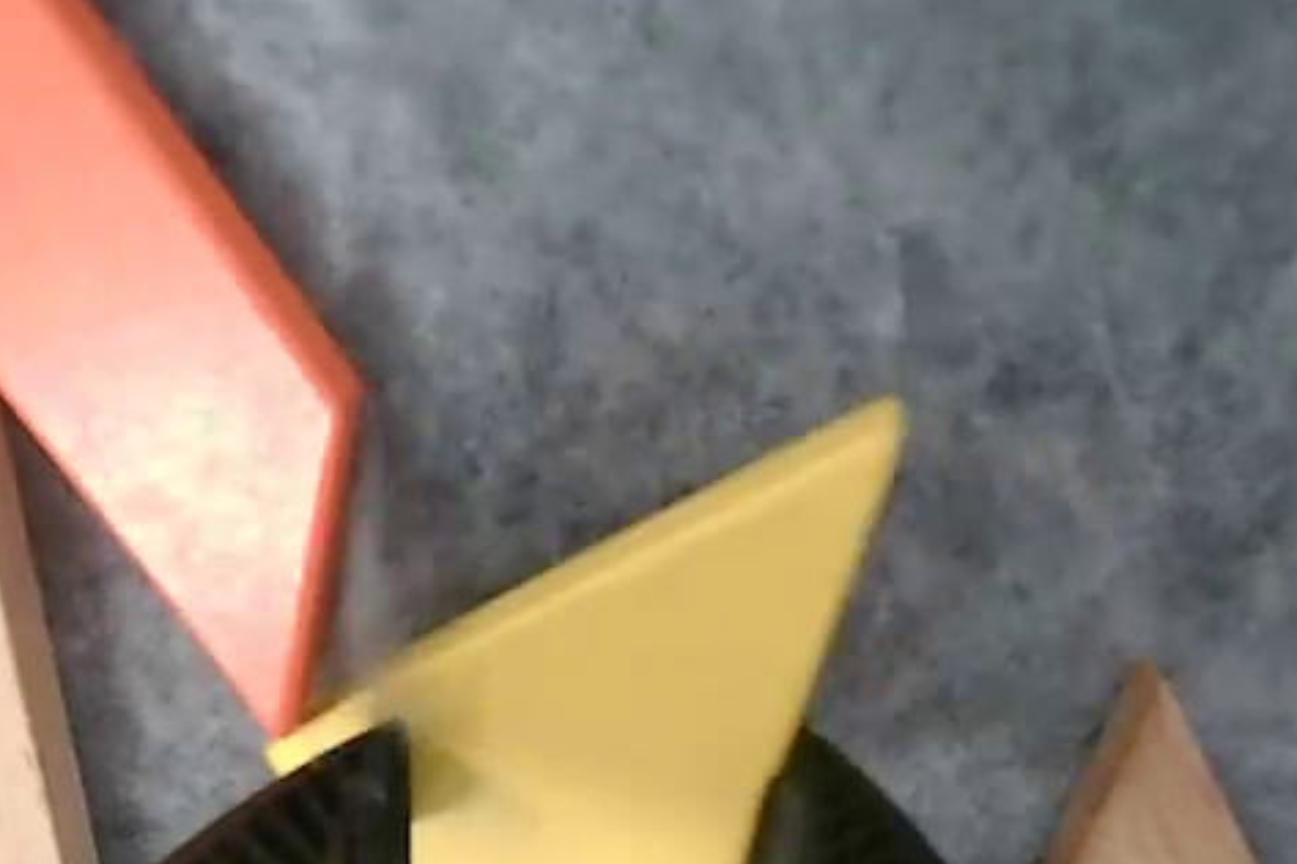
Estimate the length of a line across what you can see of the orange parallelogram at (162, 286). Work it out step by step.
Physical size ≈ 2.6 cm
Edge pixels: (7, 402), (249, 222)
Apparent size = sqrt((249 - 7)^2 + (402 - 222)^2) = 302 px
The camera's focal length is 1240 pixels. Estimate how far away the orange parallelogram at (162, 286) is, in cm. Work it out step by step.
Distance from the camera = focal length * physical size / apparent size = 1240 * 2.6 / 302 = 10.7 cm
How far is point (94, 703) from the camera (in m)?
0.126
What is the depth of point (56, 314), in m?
0.104
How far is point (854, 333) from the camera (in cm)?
11.0
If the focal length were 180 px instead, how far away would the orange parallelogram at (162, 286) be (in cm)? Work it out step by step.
Distance from the camera = focal length * physical size / apparent size = 180 * 2.6 / 302 = 1.5 cm
